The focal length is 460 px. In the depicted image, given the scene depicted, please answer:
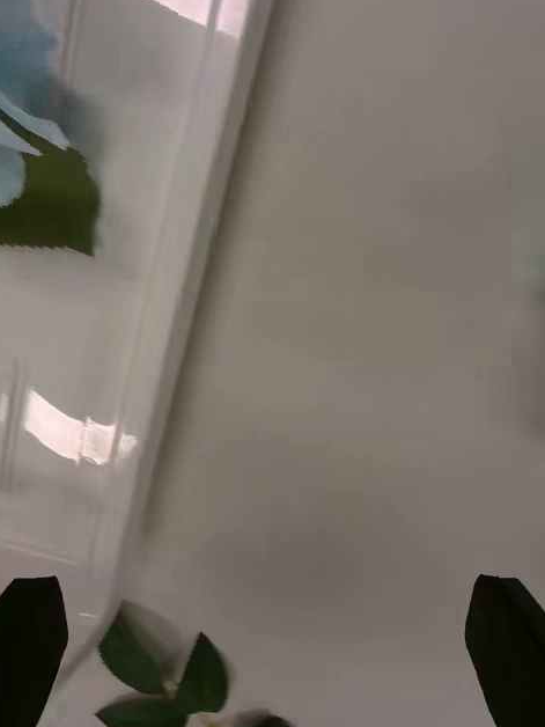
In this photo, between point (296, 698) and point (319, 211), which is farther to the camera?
point (296, 698)

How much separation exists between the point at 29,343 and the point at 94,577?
0.468 feet

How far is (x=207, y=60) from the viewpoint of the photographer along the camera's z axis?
0.189 m

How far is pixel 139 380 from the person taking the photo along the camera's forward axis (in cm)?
22.6

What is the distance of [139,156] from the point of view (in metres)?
0.198

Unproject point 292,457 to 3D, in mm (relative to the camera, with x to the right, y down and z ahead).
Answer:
(10, 51, 243)

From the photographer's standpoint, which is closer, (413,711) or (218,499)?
(218,499)

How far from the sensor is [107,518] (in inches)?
9.71

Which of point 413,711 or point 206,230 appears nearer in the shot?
point 206,230

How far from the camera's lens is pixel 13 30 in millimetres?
182

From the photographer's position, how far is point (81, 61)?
0.613 feet

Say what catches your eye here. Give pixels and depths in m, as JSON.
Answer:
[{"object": "blue flower", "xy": [19, 76], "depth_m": 0.186}, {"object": "box wall", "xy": [185, 308], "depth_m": 0.220}]

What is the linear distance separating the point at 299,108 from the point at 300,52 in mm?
21

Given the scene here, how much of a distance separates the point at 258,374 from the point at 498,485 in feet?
0.485

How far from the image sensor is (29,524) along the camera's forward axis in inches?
9.63

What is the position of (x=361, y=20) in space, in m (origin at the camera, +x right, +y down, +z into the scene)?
(0.037, -0.144, 0.189)

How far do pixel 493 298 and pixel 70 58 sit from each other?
0.714ft

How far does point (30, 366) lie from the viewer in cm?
22.2
